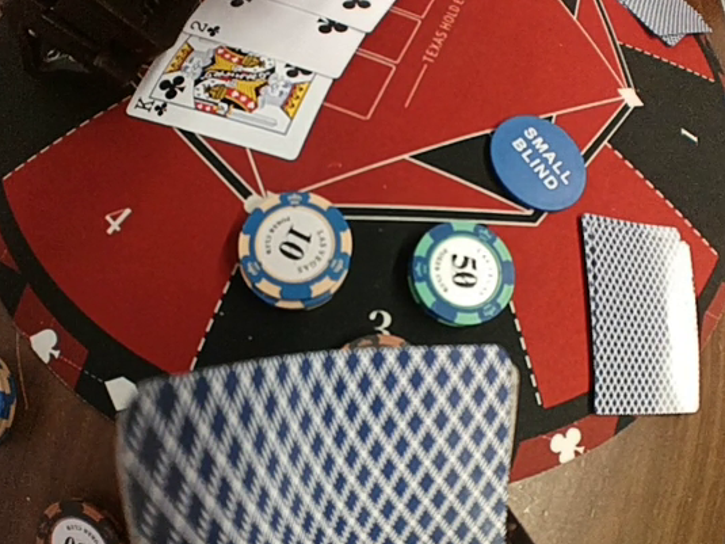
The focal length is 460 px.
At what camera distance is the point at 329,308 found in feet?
0.55

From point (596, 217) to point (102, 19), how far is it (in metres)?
0.21

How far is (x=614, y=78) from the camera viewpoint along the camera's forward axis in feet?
0.71

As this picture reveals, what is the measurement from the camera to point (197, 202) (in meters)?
0.17

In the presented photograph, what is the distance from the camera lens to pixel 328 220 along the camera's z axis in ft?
0.53

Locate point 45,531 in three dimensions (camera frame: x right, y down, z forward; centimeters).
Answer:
(-12.3, 9.5, 12.6)

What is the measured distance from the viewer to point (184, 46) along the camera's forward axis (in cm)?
19.0

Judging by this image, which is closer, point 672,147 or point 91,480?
point 91,480

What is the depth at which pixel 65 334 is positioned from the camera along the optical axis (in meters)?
0.15

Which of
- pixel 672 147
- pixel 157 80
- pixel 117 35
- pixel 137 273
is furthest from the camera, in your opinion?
pixel 672 147

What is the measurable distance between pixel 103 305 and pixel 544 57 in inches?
9.44

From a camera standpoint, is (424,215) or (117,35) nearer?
(117,35)

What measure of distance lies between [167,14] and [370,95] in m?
0.09

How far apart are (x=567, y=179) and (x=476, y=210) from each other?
4.8 cm

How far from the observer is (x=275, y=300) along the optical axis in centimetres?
15.4

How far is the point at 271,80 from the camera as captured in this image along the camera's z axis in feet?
0.62

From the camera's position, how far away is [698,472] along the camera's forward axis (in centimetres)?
16.3

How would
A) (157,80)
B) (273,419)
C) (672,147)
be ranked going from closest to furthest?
(273,419), (157,80), (672,147)

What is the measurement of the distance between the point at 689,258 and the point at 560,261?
0.256 ft

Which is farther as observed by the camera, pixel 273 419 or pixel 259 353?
pixel 259 353

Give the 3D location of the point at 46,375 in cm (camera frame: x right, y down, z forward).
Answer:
(-12.8, 3.9, 15.1)

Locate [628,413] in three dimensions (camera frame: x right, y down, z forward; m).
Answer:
(0.112, 0.059, 0.164)

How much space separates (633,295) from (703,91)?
0.571 feet
